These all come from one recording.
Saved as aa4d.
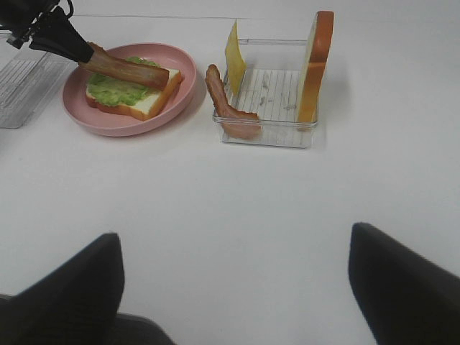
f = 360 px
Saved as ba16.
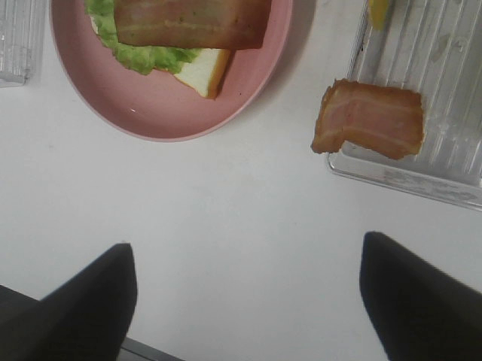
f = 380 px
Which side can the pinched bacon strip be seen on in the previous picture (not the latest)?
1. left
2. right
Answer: 1
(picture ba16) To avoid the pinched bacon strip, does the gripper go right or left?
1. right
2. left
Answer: 2
